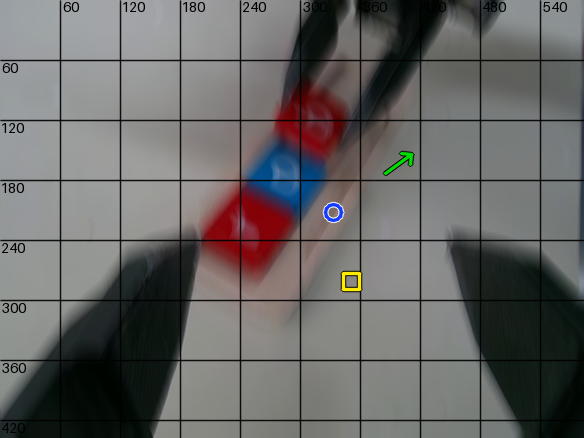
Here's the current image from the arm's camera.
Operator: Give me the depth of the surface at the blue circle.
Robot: 174 millimeters
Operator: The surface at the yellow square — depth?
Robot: 162 millimeters
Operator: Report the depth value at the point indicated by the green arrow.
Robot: 201 millimeters
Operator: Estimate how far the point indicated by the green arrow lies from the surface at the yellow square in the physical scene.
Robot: 85 millimeters
